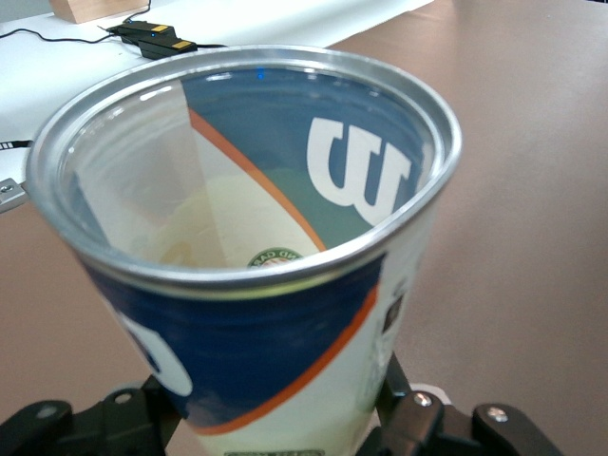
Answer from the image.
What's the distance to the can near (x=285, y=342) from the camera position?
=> I'd estimate 7.4 cm.
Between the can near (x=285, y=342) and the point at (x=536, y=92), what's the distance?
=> Around 60.9 cm.
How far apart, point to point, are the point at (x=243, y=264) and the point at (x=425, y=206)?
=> approx 9.9 cm
